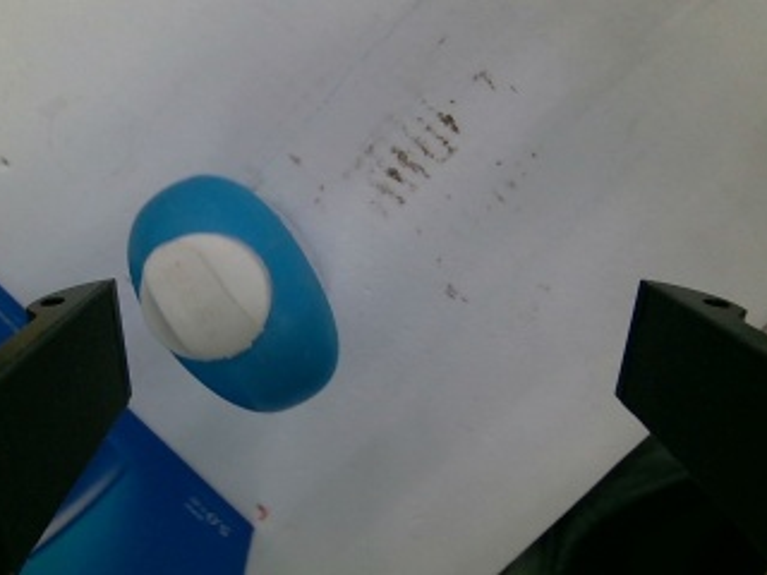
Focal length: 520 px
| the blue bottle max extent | 8.1 cm |
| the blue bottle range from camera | 12.7 cm |
